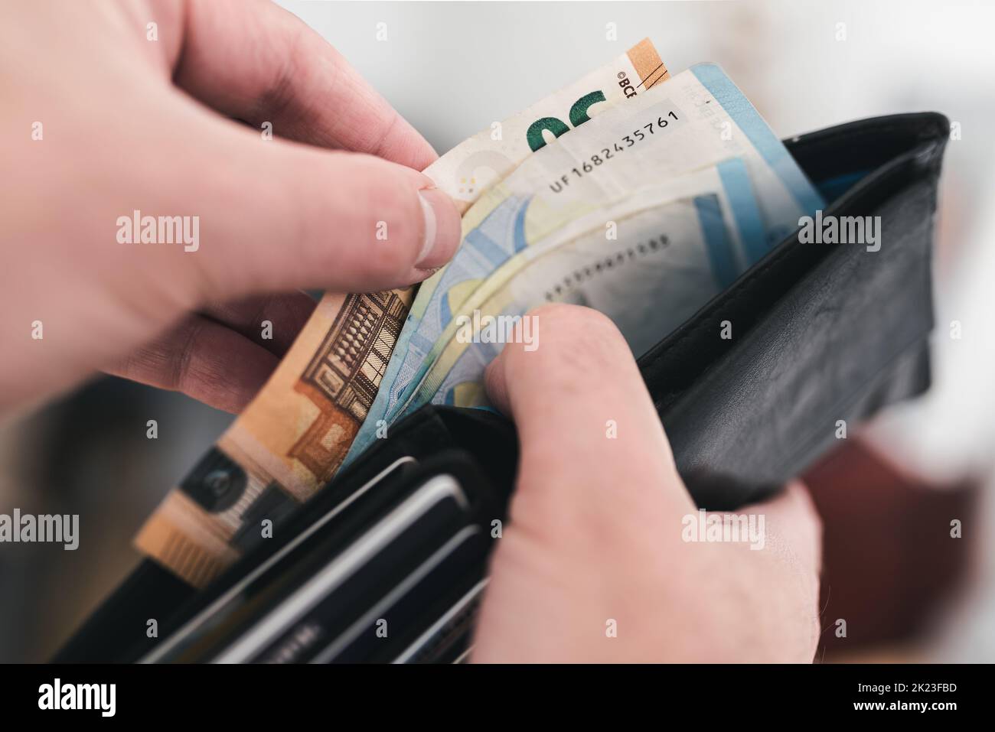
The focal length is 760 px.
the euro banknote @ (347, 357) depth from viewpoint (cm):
14.3
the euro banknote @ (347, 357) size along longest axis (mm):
130
